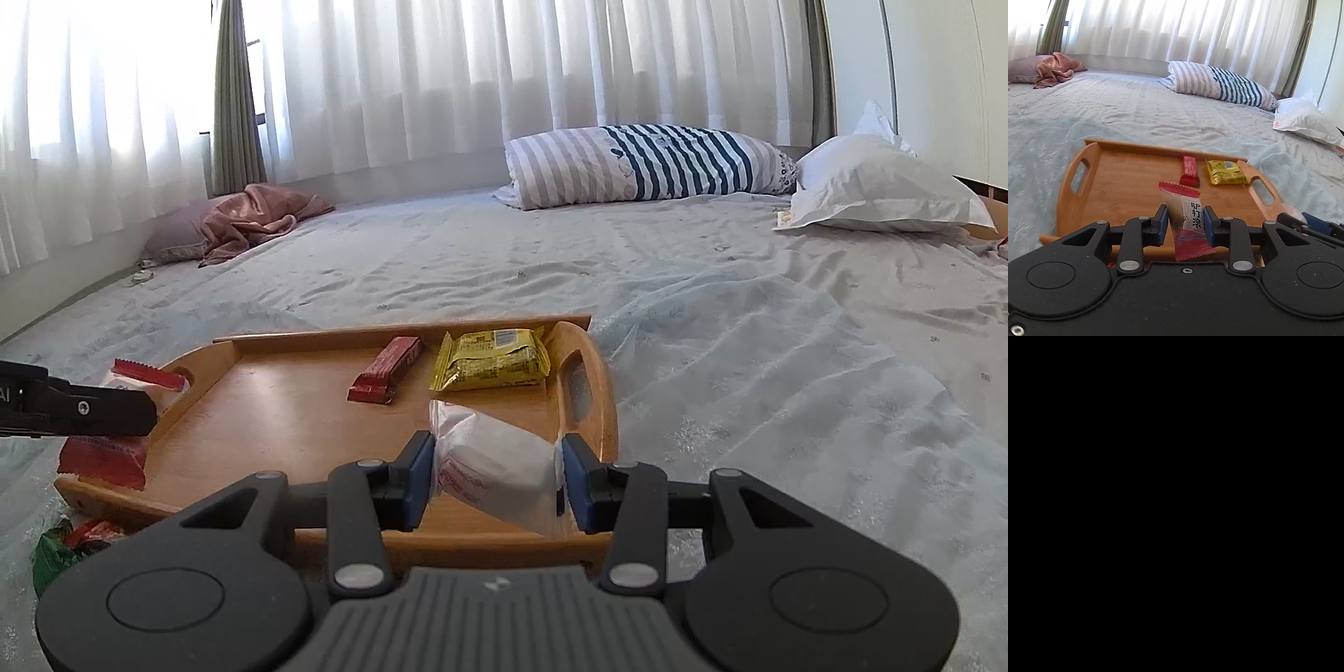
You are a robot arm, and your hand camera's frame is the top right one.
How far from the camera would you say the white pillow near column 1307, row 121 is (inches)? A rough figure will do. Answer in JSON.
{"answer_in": 35}
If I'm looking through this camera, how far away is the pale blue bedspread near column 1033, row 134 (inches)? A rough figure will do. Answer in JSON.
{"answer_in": 14}
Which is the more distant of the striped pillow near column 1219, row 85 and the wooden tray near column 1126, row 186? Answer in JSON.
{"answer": "striped pillow"}
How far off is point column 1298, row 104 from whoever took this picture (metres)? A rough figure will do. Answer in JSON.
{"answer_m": 1.09}
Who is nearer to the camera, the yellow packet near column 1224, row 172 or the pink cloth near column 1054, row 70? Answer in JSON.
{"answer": "yellow packet"}
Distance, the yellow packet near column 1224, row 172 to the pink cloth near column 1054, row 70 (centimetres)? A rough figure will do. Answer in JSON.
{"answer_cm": 107}
